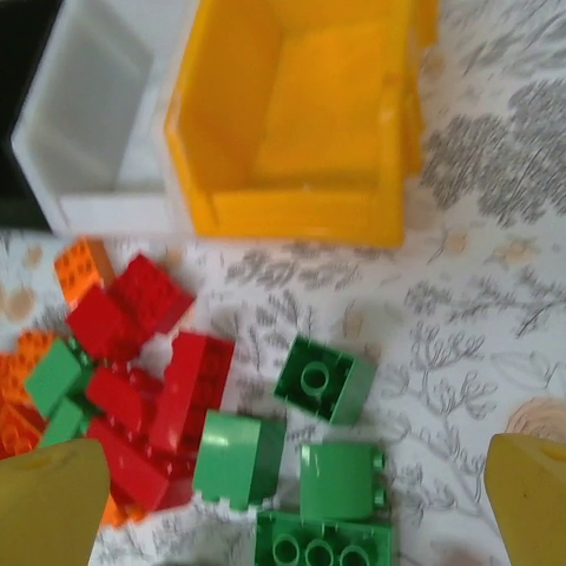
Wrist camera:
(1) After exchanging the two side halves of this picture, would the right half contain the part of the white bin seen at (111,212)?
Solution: yes
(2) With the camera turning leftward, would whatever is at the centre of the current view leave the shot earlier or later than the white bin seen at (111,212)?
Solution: earlier
